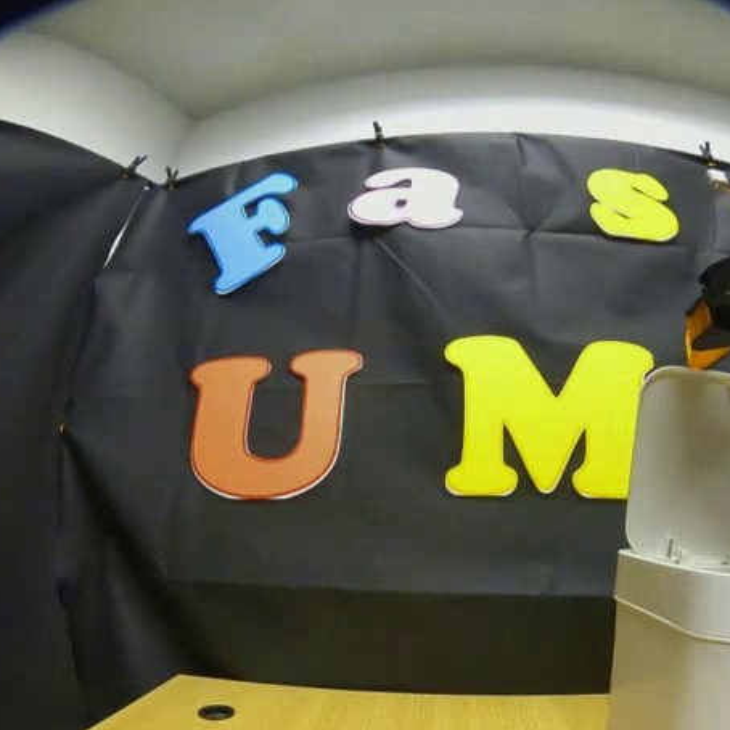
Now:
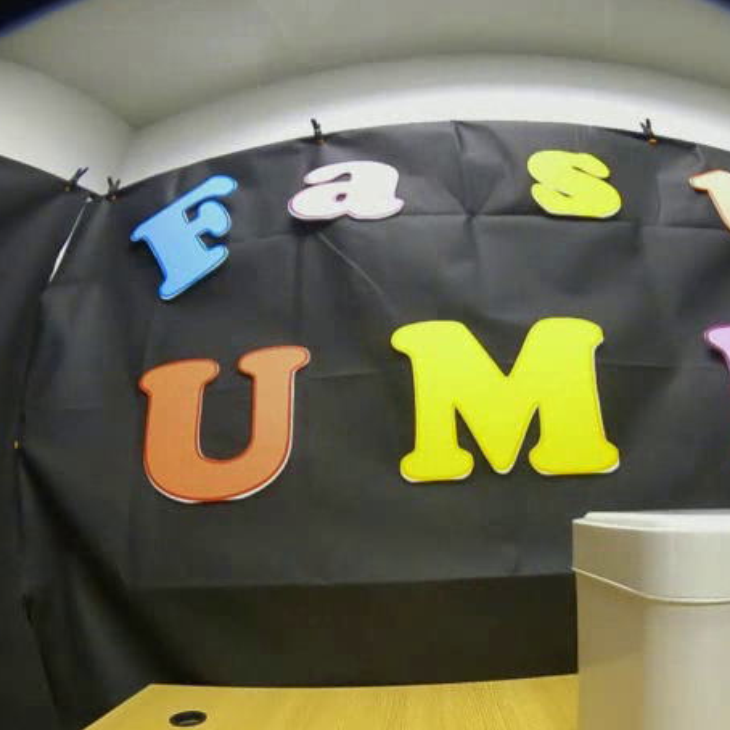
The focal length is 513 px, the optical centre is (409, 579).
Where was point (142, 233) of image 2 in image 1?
[199, 226]
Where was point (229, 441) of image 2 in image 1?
[276, 440]
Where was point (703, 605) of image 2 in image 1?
out of view
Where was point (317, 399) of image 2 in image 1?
[367, 405]
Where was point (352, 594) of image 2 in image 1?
[389, 601]
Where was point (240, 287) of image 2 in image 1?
[296, 286]
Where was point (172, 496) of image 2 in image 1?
[216, 490]
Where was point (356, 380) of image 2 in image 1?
[406, 389]
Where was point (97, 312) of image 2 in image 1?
[150, 302]
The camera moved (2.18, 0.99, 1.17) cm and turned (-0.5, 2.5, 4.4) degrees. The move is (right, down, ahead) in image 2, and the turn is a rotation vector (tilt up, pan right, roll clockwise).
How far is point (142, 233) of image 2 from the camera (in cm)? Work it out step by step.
Same point in image 1: (199, 226)
Lens distortion: too large to triangulate
Estimated depth: about 69.8 cm
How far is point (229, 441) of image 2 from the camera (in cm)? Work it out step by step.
Same point in image 1: (276, 440)
Lens distortion: too large to triangulate
Estimated depth: about 73.6 cm
